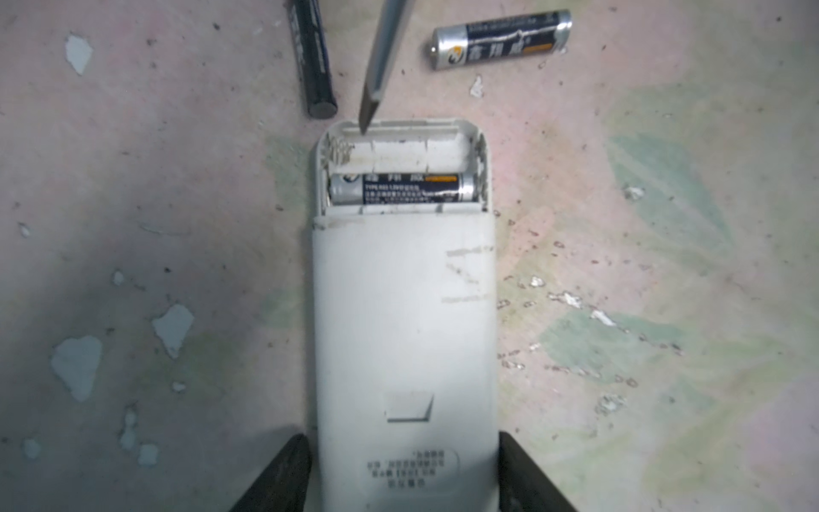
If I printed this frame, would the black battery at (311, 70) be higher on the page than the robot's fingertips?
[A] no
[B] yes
B
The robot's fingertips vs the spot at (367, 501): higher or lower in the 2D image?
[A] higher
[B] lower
A
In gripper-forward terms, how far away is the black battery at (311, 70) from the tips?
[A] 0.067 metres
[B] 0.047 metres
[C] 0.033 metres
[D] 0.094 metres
B
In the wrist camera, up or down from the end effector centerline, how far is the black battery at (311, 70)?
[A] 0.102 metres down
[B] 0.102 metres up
B
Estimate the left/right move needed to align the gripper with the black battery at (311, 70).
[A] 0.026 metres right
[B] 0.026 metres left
B
